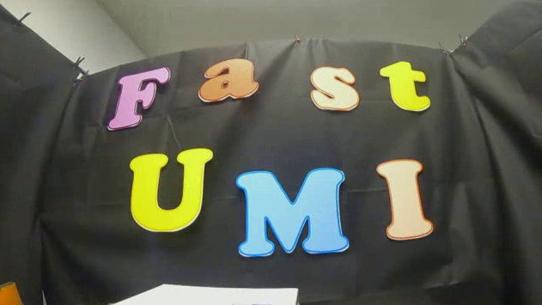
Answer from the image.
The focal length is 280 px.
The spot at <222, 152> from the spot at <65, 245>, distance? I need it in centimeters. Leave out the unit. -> 77.8
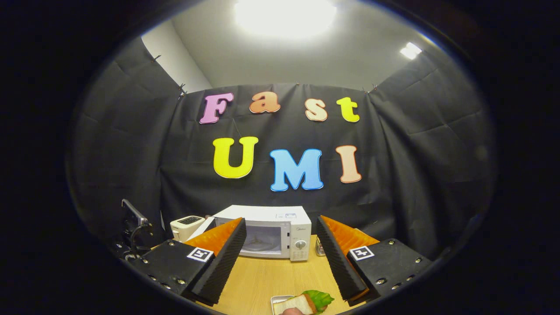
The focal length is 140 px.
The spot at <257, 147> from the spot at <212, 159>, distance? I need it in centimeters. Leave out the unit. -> 32.9
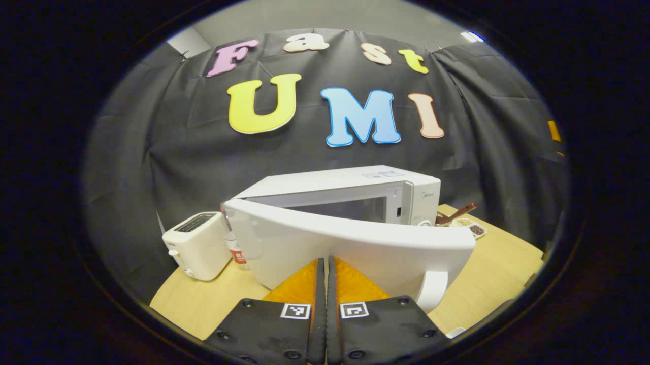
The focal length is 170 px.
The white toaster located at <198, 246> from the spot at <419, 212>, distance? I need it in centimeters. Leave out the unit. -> 55.2
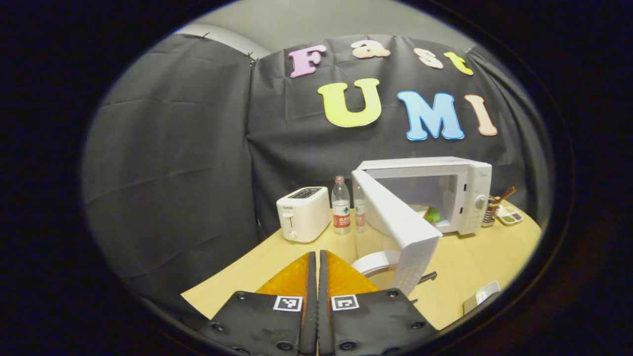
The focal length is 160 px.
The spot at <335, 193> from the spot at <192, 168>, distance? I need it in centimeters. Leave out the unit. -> 66.5
